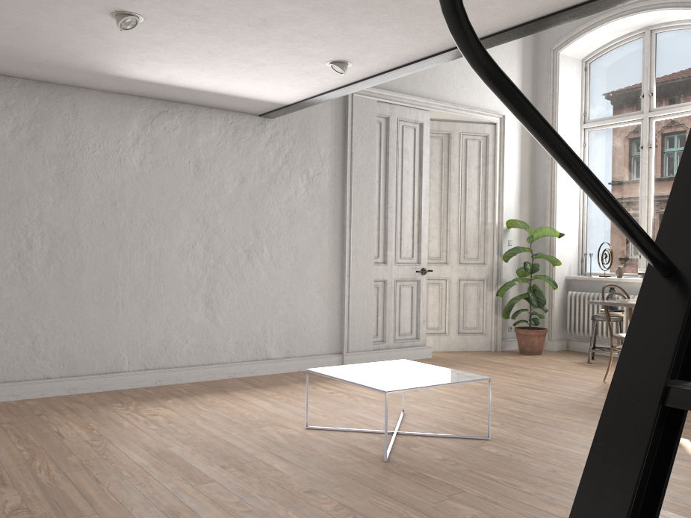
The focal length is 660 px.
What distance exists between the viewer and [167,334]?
578cm

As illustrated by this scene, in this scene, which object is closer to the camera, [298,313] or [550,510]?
[550,510]

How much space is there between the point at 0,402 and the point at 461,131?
18.7ft

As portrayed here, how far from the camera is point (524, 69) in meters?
8.43

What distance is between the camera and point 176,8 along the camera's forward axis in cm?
357

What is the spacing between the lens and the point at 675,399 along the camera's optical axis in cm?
90

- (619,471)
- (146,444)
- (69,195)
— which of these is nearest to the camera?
(619,471)

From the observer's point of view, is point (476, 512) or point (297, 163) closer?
point (476, 512)

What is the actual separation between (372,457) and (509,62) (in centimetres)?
607

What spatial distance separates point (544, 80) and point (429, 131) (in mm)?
1995

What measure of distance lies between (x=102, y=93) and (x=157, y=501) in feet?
11.9

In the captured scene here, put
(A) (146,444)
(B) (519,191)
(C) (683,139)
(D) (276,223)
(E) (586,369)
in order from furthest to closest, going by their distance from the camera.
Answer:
(B) (519,191) > (C) (683,139) > (E) (586,369) > (D) (276,223) > (A) (146,444)

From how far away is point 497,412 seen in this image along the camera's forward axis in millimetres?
4917

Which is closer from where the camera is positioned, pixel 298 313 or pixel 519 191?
pixel 298 313

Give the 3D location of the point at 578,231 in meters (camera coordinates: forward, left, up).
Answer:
(8.53, -3.01, 0.35)

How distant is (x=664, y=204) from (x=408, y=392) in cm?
416

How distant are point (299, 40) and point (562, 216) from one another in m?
5.29

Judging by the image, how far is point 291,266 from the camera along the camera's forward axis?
6494 mm

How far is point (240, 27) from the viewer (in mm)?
3848

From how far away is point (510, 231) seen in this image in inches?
328

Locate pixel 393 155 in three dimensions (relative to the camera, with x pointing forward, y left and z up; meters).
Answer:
(7.24, -0.52, 1.13)

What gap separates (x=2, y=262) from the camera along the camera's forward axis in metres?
5.03

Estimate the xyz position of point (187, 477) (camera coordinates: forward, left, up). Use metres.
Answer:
(3.38, 0.80, -1.11)
